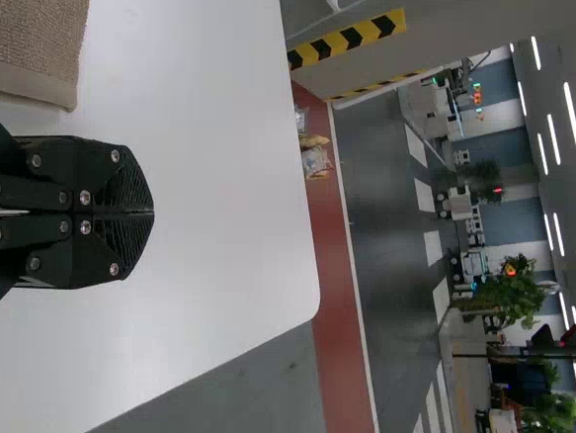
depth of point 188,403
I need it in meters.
1.383 m
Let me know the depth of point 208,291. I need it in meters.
0.349 m
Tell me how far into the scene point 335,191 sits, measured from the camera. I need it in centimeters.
306.0 cm
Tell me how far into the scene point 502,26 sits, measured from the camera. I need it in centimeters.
225.5 cm
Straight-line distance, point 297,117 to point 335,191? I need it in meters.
0.964 m
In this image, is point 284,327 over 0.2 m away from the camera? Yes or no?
Yes
